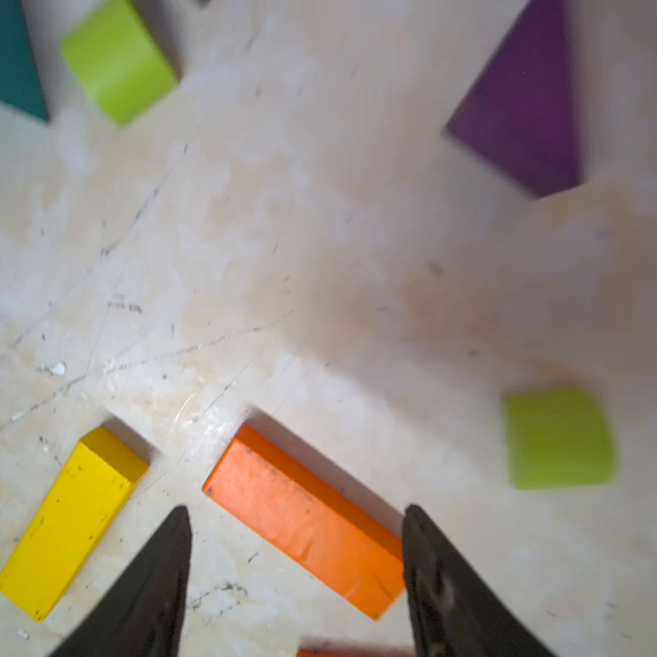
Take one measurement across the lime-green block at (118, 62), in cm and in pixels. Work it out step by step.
Actual size ≈ 3.0 cm
Edges: (82, 86), (153, 40)
Apparent size = sqrt((153 - 82)^2 + (86 - 40)^2) = 85 px
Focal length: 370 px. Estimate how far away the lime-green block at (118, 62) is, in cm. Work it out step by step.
Depth = focal length * actual size / apparent size = 370 * 3.0 / 85 = 13.1 cm
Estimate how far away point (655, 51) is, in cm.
12.3
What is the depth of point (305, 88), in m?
0.139
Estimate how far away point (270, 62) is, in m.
0.139
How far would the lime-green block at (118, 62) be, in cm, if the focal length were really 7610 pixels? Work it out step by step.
Depth = focal length * actual size / apparent size = 7610 * 3.0 / 85 = 268.6 cm
